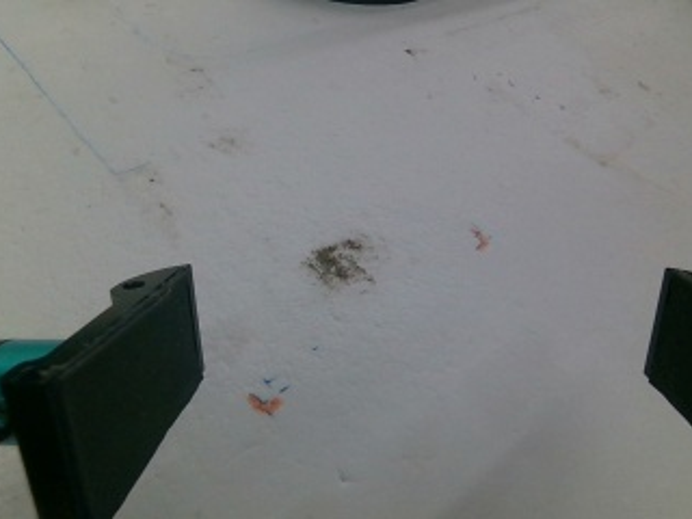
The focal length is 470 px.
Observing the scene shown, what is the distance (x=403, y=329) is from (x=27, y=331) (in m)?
0.11

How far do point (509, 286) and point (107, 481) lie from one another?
0.450 ft

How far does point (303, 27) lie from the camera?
0.27 meters

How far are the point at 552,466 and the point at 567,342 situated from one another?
0.142 ft

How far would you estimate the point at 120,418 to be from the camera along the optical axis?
0.223 ft

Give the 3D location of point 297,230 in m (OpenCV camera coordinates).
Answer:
(-0.017, -0.010, 0.170)

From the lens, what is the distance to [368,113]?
22.1cm

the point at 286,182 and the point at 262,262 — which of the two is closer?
the point at 262,262

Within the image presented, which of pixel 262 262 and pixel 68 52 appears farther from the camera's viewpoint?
pixel 68 52

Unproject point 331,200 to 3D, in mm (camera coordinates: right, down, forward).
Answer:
(-5, -23, 182)

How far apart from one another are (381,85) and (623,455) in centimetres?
19.2

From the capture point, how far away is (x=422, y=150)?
0.21m

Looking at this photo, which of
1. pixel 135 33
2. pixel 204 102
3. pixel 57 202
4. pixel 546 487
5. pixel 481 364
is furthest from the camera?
pixel 135 33

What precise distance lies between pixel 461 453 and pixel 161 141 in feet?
0.52

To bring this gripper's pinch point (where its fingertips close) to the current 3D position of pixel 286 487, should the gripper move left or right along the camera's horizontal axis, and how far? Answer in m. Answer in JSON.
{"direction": "left", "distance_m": 0.032}

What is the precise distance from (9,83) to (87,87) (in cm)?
2.9

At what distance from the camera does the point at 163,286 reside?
0.282 ft

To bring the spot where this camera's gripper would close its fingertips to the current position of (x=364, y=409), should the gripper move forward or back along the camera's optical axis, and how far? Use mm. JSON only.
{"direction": "forward", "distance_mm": 19}

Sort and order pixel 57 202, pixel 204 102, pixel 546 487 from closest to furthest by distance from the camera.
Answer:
pixel 546 487 < pixel 57 202 < pixel 204 102

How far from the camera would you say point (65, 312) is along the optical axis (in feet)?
0.46

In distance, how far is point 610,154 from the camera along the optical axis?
8.93 inches

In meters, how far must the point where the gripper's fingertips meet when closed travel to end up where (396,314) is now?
0.04

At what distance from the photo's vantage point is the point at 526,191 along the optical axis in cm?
20.0

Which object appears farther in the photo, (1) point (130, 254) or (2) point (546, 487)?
(1) point (130, 254)

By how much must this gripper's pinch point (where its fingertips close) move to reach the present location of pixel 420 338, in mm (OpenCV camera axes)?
(7, 18, 35)

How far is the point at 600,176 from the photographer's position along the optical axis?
21.4 cm

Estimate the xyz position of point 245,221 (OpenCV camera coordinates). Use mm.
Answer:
(-35, -14, 170)
